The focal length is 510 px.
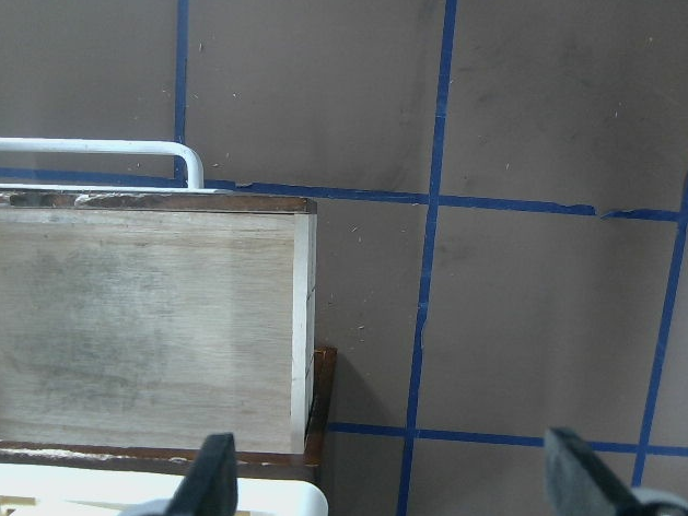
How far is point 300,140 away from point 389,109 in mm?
88

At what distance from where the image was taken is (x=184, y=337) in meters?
0.38

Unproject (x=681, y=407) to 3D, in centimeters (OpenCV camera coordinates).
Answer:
(34.1, 15.1, 50.7)

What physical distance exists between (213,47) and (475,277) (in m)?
0.33

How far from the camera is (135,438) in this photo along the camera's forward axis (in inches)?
15.37

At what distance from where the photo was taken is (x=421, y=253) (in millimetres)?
491

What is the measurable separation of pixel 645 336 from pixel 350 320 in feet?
0.96

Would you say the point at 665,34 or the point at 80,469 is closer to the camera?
the point at 80,469

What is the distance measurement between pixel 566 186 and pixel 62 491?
18.24 inches

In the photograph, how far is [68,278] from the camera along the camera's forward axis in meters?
0.38

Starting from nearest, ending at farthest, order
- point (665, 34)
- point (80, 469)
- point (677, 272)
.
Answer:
point (80, 469) → point (665, 34) → point (677, 272)

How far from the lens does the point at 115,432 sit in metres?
0.39

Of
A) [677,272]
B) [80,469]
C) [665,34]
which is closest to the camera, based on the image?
[80,469]

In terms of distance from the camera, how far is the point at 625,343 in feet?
1.63

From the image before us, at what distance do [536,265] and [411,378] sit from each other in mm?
166

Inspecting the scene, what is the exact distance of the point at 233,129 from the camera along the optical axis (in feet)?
1.57

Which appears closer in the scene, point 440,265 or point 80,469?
point 80,469

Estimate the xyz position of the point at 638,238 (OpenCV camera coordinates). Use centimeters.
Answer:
(28.1, -1.8, 48.2)

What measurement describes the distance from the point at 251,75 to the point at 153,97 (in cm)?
9.4

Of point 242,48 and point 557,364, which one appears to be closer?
point 242,48

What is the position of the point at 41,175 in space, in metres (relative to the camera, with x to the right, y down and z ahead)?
(-0.292, -0.080, 0.491)

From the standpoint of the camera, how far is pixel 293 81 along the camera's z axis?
1.541ft

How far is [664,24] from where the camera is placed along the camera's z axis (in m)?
0.45
